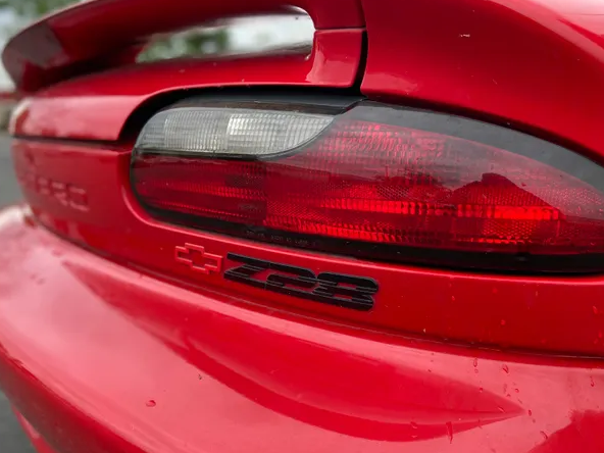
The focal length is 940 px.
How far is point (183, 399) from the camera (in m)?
0.753
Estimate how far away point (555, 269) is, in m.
0.691
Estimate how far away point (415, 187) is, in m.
0.710
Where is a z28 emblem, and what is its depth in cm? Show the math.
Location: (305, 282)
Edge pixels: (225, 271), (372, 296)
Size in the image = √((372 - 225)² + (296 - 271)²) = 149 px
Actual size ≈ 12.0 cm
Distance from the camera = focal length · actual size / size in the image = 940 · 12.0 / 149 = 75.7 cm
